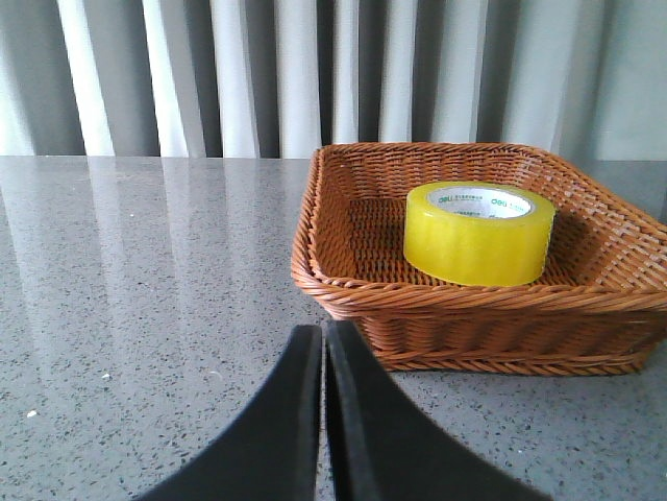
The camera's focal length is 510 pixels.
So how far is the spot at x=67, y=438 from the brown basket at x=469, y=307? 21.1cm.
Camera distance of the brown basket at x=469, y=307? 25.4cm.
whether the spot at x=571, y=288 is farther from the viewer than the spot at x=90, y=101 Nope.
What is the distance between the camera and the spot at x=437, y=119? 75.7cm.
From the camera, how far is the spot at x=67, y=438? 25.7cm.
